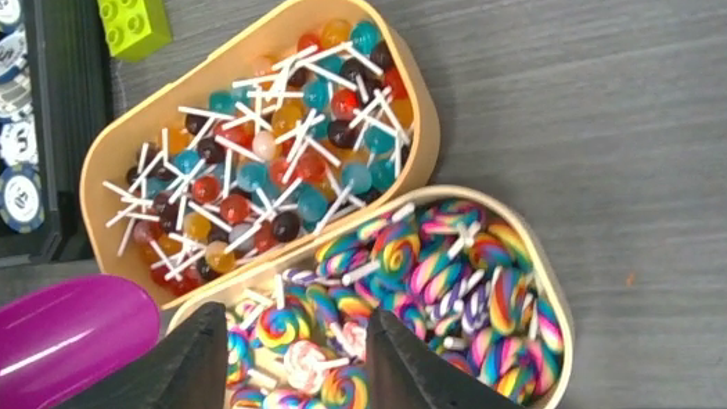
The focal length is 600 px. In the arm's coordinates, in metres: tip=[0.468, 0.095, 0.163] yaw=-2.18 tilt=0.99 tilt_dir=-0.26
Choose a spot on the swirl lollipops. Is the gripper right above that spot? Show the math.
Swirl lollipops: at (421, 309)
Where the gripper would land: (421, 298)
Gap right in the image ≈ -0.002 m
Gap up in the image ≈ -0.005 m
Image right, in the arm's axes = (cos(yaw), sin(yaw)) = (cos(-2.18), sin(-2.18)) = (-0.572, -0.820)
Image up, in the arm's axes = (-sin(yaw), cos(yaw)) = (0.820, -0.572)
Move = gap right · image right + gap up · image up = -0.002 · (-0.572, -0.820) + (-0.005) · (0.820, -0.572) = (-0.003, 0.004) m
New position = tip + move = (0.468, 0.095) + (-0.003, 0.004) = (0.465, 0.099) m
Length of the move = √((-0.003)² + 0.004²) = 0.005 m
Lined up (within 0.02 m)? 0.005 < 0.02, so yes
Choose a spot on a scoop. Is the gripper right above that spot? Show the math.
Scoop: at (18, 357)
Where the gripper would land: (421, 298)
Gap right in the image ≈ -0.167 m
Gap up in the image ≈ -0.028 m
Image right, in the arm's axes = (cos(yaw), sin(yaw)) = (cos(-2.18), sin(-2.18)) = (-0.572, -0.820)
Image up, in the arm's axes = (-sin(yaw), cos(yaw)) = (0.820, -0.572)
Move = gap right · image right + gap up · image up = -0.167 · (-0.572, -0.820) + (-0.028) · (0.820, -0.572) = (0.073, 0.153) m
New position = tip + move = (0.468, 0.095) + (0.073, 0.153) = (0.541, 0.248) m
Length of the move = √(0.073² + 0.153²) = 0.170 m
Lined up (within 0.02 m)? 0.170 ≥ 0.02, so no
